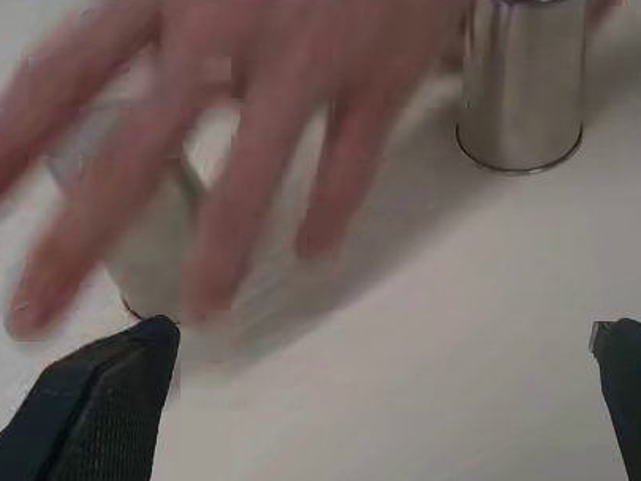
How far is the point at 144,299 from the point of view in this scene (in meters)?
0.254

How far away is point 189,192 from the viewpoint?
0.223 m

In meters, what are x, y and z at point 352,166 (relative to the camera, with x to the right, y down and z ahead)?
(0.011, -0.025, 0.215)

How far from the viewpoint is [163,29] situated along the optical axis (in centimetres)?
18.9

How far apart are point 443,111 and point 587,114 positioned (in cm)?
6.8

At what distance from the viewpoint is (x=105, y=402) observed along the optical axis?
7.4 centimetres

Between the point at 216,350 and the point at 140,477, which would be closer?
the point at 140,477

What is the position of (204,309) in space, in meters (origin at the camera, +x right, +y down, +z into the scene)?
(-0.039, 0.023, 0.210)

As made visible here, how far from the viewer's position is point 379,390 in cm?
22.2

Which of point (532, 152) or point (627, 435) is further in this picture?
point (532, 152)

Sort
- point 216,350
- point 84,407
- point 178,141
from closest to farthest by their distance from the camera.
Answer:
point 84,407
point 178,141
point 216,350

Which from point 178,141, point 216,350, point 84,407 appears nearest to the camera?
point 84,407

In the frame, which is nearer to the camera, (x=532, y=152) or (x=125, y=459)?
(x=125, y=459)

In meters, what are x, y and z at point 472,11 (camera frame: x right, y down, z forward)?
(0.058, -0.088, 0.244)

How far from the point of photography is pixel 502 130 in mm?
273

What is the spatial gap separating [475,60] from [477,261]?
83 millimetres

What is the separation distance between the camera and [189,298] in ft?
0.686

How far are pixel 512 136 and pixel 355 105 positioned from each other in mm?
100

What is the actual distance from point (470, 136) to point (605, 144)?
6.0 centimetres

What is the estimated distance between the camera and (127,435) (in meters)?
0.080

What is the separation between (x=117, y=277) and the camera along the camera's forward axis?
25.0cm

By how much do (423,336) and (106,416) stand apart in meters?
0.172
